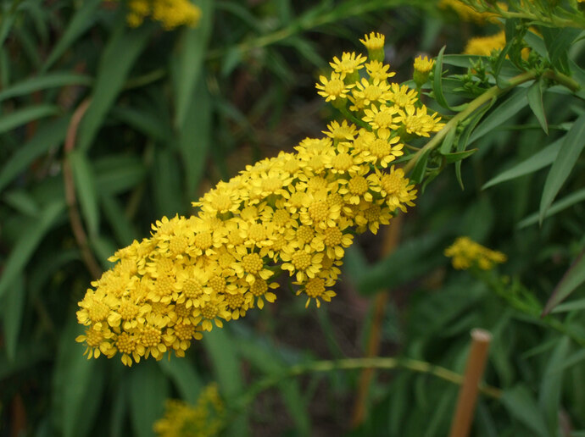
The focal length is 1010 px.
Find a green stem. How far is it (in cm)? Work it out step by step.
Position in the image: (359, 365)
Edges: (235, 403), (497, 388)
Apparent size = sqrt((497 - 235)^2 + (403 - 388)^2) = 262 px
Actual size: about 11.8 cm
Distance from the camera = focal length * actual size / apparent size = 1010 * 11.8 / 262 = 45.5 cm
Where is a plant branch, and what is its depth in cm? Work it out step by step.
Position in the image: (71, 193)
Edges: (78, 107), (93, 276)
Apparent size = sqrt((93 - 78)^2 + (276 - 107)^2) = 170 px
Actual size: about 7.5 cm
Distance from the camera = focal length * actual size / apparent size = 1010 * 7.5 / 170 = 44.6 cm
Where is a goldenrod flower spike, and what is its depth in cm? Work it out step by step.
Position in the image: (263, 228)
Edges: (87, 355), (423, 106)
Apparent size = sqrt((423 - 87)^2 + (355 - 106)^2) = 418 px
Actual size: about 11.8 cm
Distance from the camera = focal length * actual size / apparent size = 1010 * 11.8 / 418 = 28.5 cm
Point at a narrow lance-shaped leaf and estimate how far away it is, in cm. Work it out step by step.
Position in the image: (112, 76)
Edges: (80, 147), (141, 25)
Apparent size = sqrt((141 - 80)^2 + (147 - 25)^2) = 136 px
Actual size: about 6.1 cm
Distance from the camera = focal length * actual size / apparent size = 1010 * 6.1 / 136 = 45.3 cm
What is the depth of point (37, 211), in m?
0.44
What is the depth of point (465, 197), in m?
0.51
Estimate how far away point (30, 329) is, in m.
0.48
